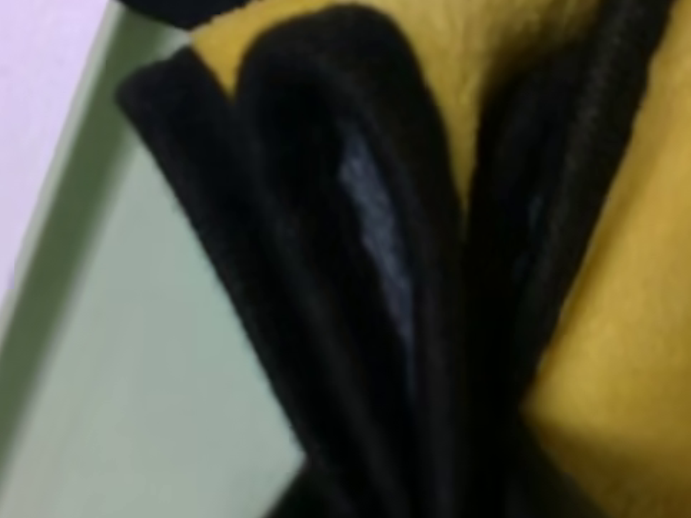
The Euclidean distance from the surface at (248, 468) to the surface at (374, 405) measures 100 mm.
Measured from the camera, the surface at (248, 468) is 190 mm away.
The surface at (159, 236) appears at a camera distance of 183 mm.
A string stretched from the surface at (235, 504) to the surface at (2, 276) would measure 71 mm.
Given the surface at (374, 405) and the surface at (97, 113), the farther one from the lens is the surface at (97, 113).
